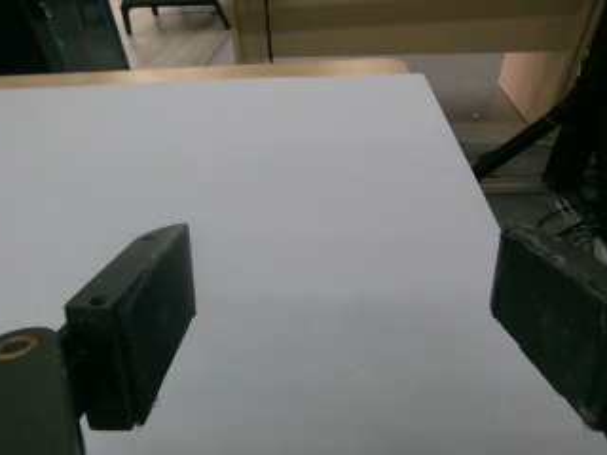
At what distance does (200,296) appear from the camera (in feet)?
0.573

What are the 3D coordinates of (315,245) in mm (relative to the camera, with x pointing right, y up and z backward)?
(6, -8, -193)

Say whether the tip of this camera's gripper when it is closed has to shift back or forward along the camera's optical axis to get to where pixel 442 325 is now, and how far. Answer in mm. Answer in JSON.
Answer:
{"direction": "forward", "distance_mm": 41}

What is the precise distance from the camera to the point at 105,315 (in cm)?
6.6

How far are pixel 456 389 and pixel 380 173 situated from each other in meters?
0.132

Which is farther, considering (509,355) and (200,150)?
(200,150)

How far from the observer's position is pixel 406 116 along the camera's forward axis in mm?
286

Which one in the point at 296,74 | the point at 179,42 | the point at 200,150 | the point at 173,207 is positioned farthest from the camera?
the point at 179,42

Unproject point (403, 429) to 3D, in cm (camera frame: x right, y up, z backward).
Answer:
(3.1, -6.2, -12.6)

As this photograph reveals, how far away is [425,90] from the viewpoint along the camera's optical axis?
0.318 meters

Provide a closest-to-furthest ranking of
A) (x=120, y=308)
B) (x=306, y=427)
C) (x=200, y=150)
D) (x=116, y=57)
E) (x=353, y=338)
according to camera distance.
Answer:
(x=120, y=308), (x=306, y=427), (x=353, y=338), (x=200, y=150), (x=116, y=57)

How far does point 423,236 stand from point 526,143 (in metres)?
1.271

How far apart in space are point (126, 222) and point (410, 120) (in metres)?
0.193

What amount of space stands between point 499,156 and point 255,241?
1.296 m

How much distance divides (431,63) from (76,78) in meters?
2.173

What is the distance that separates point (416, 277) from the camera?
17.2cm

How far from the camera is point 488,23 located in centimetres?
136.9

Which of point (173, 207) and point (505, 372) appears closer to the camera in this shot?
point (505, 372)

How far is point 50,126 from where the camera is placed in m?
0.322

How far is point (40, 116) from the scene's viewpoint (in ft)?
1.109

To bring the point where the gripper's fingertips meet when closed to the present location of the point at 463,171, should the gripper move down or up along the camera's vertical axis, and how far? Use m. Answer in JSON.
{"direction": "up", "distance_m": 0.038}

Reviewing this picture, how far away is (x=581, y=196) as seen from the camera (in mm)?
1224

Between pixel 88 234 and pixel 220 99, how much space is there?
0.550 ft

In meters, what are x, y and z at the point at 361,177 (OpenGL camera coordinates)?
(0.033, 0.028, -0.234)

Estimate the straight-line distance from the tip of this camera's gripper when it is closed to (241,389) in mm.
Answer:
65

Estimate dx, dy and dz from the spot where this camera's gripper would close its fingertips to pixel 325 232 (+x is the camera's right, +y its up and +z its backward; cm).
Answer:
(0.0, 0.4, -8.7)
